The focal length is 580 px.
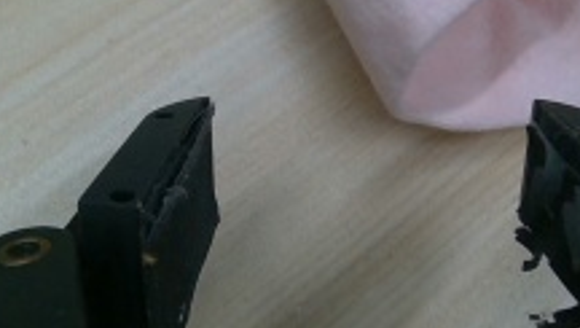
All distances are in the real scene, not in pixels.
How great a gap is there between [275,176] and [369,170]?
21 mm

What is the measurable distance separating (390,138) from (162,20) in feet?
0.195

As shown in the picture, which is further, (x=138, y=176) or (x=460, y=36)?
(x=460, y=36)

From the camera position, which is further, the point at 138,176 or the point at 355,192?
the point at 355,192

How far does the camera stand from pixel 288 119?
0.427 feet

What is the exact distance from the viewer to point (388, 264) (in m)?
0.122

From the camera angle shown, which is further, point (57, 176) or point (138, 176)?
point (57, 176)

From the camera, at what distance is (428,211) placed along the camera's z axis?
4.96 inches

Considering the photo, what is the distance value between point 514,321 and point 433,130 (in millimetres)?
44

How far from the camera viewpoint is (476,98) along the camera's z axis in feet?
0.391

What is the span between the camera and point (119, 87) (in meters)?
0.129

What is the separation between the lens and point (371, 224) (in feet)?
0.407

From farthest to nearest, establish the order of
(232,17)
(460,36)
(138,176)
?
(232,17) → (460,36) → (138,176)

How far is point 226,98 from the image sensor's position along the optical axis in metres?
0.130

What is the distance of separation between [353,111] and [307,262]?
0.116 feet

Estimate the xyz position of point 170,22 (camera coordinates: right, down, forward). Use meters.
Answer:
(-0.028, -0.033, 0.135)

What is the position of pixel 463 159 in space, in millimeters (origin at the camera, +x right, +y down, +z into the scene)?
(39, -1, 130)

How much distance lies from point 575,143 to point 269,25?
3.15 inches

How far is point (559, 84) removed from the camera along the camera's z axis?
12.2 centimetres

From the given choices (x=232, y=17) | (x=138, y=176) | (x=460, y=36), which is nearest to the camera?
(x=138, y=176)

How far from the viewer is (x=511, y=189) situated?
5.08 inches

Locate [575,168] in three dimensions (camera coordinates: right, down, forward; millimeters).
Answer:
(38, 1, 76)
